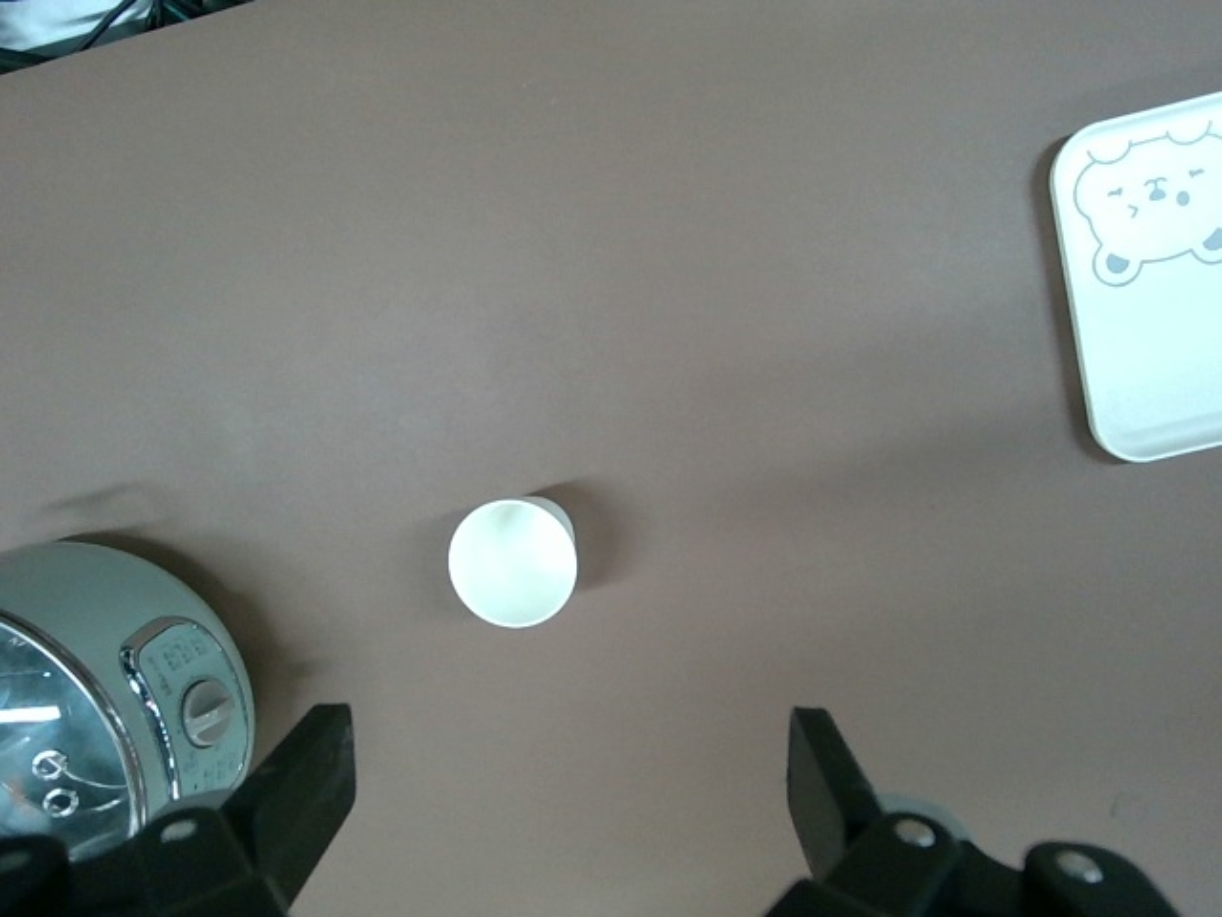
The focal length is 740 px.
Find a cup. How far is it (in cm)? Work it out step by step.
Location: (516, 545)
Edges: (512, 499), (512, 627)
Size in the image = 627 - 499 = 128 px
Actual size: about 7.7 cm
Distance from the camera = focal length * actual size / size in the image = 740 * 7.7 / 128 = 44.5 cm
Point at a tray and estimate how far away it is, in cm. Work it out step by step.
Location: (1138, 176)
Edges: (1136, 115), (1136, 461)
Size in the image = 461 - 115 = 346 px
Actual size: about 22.3 cm
Distance from the camera = focal length * actual size / size in the image = 740 * 22.3 / 346 = 47.7 cm
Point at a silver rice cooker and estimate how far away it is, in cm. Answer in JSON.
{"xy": [125, 686], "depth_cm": 41.7}
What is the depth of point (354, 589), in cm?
53.2
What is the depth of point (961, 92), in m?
0.48
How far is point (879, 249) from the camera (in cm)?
49.1
